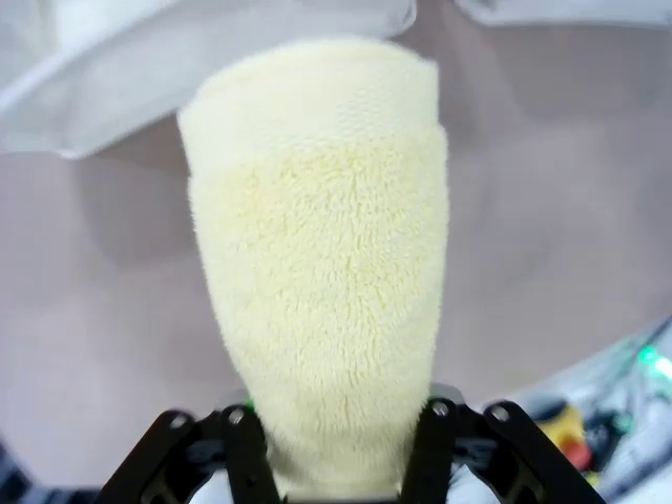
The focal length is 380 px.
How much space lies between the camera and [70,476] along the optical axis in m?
0.32

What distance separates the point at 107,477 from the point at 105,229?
0.923 ft

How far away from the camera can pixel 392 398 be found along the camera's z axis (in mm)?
95

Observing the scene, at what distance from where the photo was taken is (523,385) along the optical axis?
30.7 cm

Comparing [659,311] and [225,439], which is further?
[659,311]

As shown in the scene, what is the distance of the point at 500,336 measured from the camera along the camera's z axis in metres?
0.29

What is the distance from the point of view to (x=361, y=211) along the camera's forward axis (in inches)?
3.16

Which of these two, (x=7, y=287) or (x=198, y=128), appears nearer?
(x=198, y=128)

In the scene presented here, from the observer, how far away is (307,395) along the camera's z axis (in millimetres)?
93

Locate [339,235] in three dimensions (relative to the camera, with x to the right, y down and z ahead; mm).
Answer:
(1, -5, 81)

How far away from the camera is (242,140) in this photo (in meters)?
0.08

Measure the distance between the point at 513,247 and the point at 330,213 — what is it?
23.7 cm

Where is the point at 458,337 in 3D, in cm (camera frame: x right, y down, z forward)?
(9.8, 6.3, 28.9)

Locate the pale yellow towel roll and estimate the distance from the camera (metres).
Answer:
(327, 285), 0.085 metres

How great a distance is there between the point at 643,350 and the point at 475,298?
467 millimetres

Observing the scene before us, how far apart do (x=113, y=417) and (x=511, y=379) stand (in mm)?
369

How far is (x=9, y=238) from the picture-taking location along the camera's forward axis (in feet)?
0.81

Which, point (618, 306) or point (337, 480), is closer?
point (337, 480)
